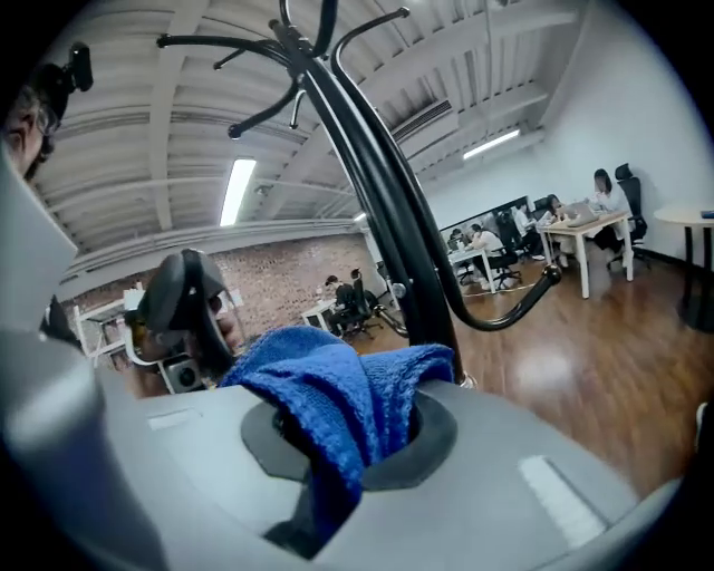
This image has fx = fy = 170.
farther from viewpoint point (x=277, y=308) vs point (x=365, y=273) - point (x=365, y=273)
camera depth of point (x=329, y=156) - 2.44 metres
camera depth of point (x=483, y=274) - 2.83 metres
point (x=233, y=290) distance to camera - 2.70 metres
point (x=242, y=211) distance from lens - 2.83 metres
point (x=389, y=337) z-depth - 2.82 metres
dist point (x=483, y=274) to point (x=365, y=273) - 3.59 metres
